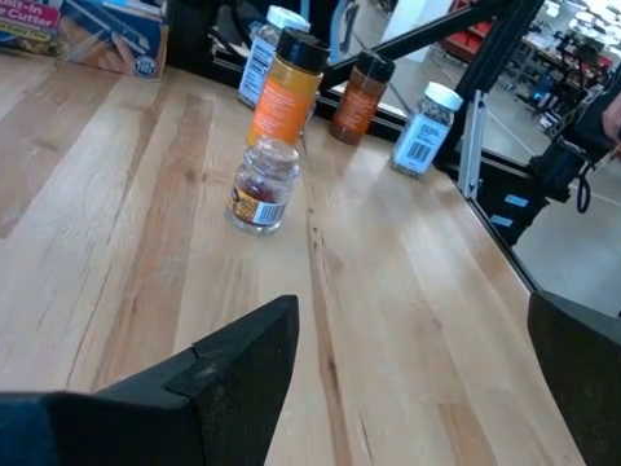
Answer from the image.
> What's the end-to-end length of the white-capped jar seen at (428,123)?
10.9 cm
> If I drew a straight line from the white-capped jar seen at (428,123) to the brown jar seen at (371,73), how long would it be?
8.7 cm
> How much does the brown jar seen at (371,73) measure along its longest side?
10.7 cm
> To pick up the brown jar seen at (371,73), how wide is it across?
4.1 cm
